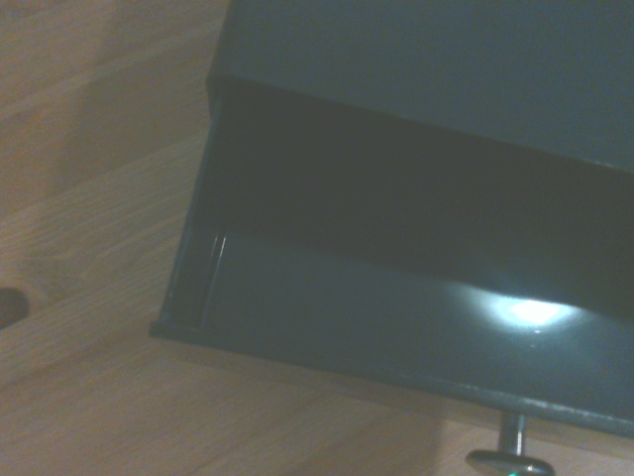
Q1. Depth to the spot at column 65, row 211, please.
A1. about 10.8in

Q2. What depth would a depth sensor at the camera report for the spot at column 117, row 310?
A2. about 10.4in

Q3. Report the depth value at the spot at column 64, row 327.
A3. about 10.3in

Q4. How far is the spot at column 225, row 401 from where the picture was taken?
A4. about 10.2in

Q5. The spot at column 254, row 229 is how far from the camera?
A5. about 9.2in

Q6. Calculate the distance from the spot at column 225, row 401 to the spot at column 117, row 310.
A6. about 2.4in

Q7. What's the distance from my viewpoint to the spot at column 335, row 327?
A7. about 9.0in

